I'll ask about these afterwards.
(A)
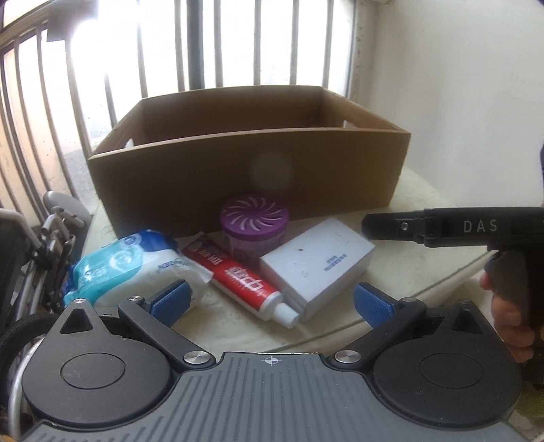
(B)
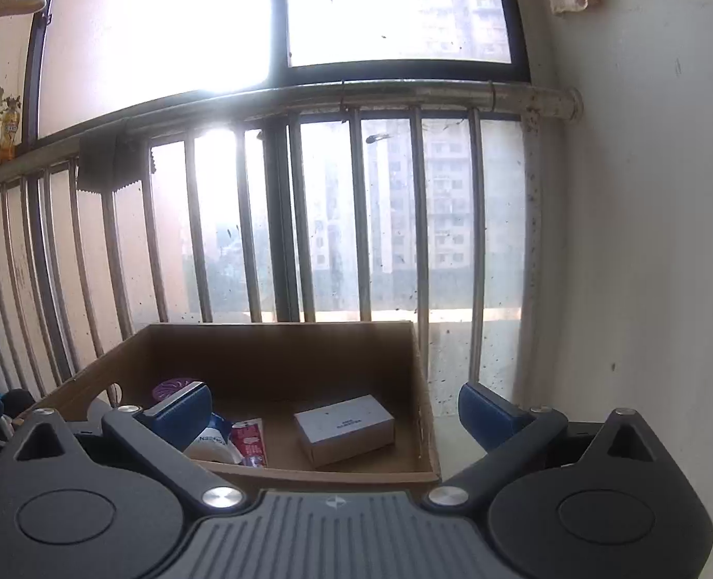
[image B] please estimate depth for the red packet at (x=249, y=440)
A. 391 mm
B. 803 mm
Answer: A
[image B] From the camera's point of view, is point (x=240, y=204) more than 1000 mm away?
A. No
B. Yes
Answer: A
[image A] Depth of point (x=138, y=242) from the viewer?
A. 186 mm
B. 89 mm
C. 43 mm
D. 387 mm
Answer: A
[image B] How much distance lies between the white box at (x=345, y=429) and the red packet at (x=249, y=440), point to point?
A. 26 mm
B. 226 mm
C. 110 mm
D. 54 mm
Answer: C
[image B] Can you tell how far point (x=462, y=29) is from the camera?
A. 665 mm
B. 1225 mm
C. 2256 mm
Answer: A
